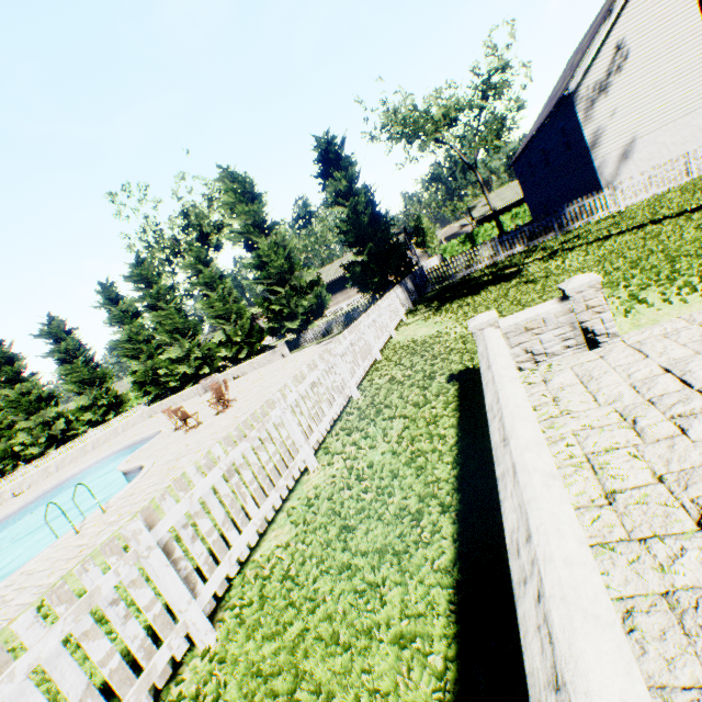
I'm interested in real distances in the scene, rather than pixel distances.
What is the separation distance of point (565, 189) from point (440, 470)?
2518cm

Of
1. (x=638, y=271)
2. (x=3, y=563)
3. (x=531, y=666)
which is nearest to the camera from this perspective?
(x=531, y=666)

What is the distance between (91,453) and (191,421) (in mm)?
13569

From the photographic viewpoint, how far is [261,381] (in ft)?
60.2

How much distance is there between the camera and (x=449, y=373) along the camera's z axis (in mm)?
6797

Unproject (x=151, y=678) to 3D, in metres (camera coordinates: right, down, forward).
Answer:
(-1.58, 2.60, 2.79)

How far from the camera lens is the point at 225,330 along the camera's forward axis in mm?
27531

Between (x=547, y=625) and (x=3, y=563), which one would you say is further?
(x=3, y=563)

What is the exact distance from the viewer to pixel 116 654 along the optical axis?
2.68 meters

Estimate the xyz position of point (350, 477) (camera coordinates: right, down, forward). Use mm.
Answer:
(-8, 1758, 4871)

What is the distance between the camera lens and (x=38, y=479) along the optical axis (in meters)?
22.1

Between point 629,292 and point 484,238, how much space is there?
127 ft

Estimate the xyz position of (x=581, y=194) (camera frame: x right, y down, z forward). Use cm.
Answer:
(1321, -894, 2008)

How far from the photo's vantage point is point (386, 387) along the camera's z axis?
7828 millimetres

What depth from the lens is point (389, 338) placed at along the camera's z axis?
1325cm

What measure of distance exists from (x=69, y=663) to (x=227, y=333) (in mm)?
26433

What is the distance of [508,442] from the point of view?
2.48 meters

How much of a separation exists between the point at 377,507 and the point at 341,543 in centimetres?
56

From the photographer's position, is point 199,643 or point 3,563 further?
point 3,563

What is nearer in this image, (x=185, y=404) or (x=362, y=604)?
(x=362, y=604)

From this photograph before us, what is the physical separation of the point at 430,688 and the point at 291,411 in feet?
13.3

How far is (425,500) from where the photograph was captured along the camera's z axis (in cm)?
367

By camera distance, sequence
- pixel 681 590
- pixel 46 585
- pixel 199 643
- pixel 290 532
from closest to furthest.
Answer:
1. pixel 681 590
2. pixel 199 643
3. pixel 290 532
4. pixel 46 585
